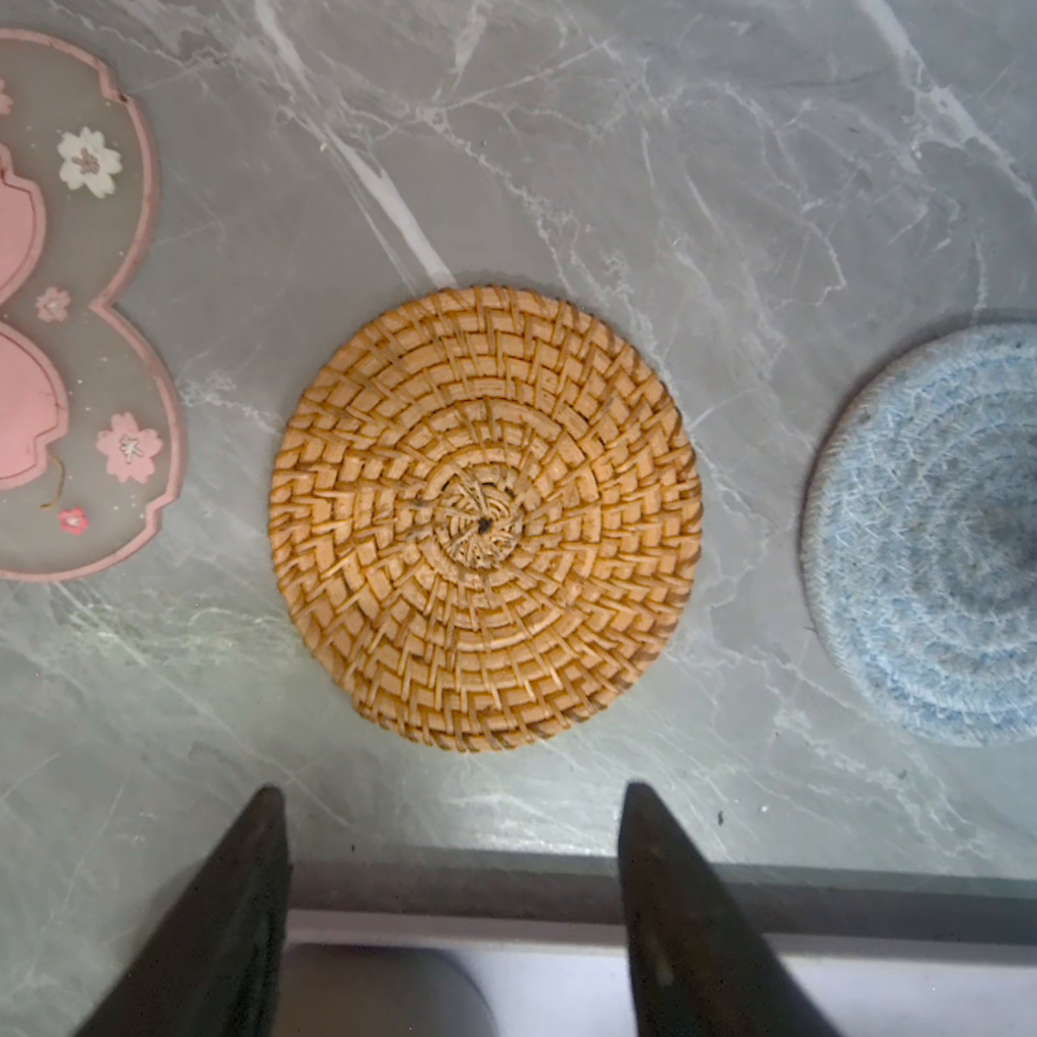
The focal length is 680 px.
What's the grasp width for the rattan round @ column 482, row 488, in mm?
106 mm

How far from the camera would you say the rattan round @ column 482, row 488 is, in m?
0.169 m

